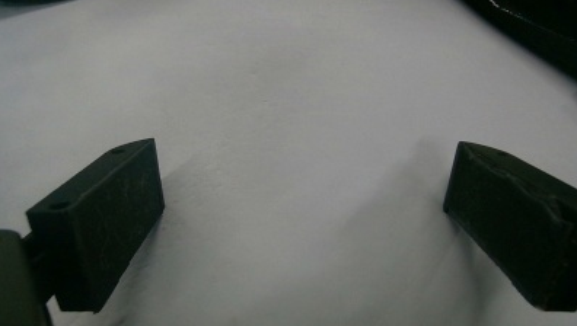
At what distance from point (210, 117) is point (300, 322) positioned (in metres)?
0.073

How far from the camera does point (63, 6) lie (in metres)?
0.132

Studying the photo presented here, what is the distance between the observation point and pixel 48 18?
5.10 inches

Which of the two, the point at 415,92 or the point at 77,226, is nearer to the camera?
the point at 77,226

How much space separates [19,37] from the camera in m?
0.125

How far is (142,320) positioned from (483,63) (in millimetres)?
152

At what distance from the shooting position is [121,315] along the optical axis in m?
0.085

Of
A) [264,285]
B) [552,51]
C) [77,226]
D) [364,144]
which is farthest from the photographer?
[552,51]

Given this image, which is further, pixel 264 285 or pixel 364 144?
pixel 364 144

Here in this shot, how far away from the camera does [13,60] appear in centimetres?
12.0

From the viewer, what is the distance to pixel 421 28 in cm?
13.5

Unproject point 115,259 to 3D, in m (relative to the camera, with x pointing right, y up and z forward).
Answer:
(-0.038, -0.022, 0.069)

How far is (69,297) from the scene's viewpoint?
0.199 ft

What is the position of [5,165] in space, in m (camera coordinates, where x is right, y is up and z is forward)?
(-0.094, -0.001, 0.103)

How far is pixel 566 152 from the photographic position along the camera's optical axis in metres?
0.113

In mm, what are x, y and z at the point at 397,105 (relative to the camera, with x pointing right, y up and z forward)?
(40, 21, 118)

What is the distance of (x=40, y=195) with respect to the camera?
9.9 cm

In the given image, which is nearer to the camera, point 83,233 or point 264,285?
point 83,233

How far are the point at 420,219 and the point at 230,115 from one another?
7.2cm

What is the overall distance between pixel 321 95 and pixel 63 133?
0.092 meters

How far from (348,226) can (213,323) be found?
48mm

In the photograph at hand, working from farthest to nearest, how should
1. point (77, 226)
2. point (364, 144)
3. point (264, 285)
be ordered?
point (364, 144) → point (264, 285) → point (77, 226)

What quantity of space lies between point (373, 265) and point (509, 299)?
3.9 centimetres
